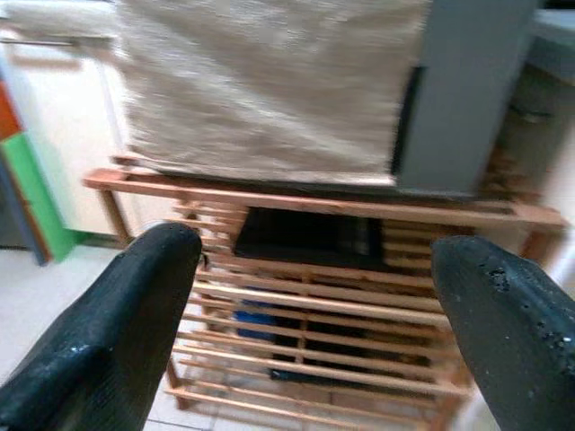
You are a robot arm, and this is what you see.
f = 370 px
(1) Which of these is closer to the viewer: the point at <304, 113> or the point at <531, 173>?
Solution: the point at <304, 113>
(2) Looking at this photo, would you say the point at <495, 20> is nearer to the camera than the point at <265, 134>? (yes/no)
Solution: yes
(3) The point at <209, 416> or the point at <515, 17>, farther from camera?
Solution: the point at <209, 416>
(4) How far is the point at <531, 173> to the point at <495, 20>?
Solution: 24.6 cm
(5) Tell me the distance from the camera to the point at <186, 144>.
Solution: 44.6 cm
